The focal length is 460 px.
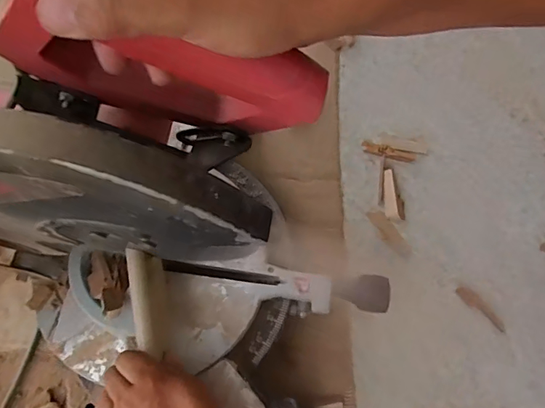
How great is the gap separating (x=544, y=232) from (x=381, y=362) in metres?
0.266

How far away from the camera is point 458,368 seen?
529 millimetres

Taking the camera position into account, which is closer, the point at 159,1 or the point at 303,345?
the point at 159,1

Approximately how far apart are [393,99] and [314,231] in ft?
0.744

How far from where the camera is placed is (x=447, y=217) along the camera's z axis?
0.595 metres

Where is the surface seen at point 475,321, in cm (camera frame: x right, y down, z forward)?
(24.0, 14.0, 54.5)

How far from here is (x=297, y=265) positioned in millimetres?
576

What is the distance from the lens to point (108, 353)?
476mm

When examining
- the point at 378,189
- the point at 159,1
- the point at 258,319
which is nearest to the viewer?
the point at 159,1

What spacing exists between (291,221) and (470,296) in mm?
237

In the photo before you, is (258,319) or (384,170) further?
(384,170)

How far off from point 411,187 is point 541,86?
0.240 meters

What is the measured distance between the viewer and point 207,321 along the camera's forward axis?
1.589 feet

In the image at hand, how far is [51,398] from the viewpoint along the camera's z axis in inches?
20.89

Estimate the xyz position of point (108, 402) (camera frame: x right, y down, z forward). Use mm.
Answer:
(-137, 166, 385)

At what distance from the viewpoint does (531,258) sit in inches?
22.48

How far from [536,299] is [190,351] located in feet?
1.341

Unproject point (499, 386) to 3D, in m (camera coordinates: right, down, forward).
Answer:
(0.257, 0.207, 0.521)

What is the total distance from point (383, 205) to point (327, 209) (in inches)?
2.88

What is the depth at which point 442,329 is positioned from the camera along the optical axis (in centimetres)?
54.4

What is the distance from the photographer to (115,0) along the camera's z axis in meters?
0.196

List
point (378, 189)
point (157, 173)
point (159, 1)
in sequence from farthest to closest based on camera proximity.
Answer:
point (378, 189) → point (157, 173) → point (159, 1)
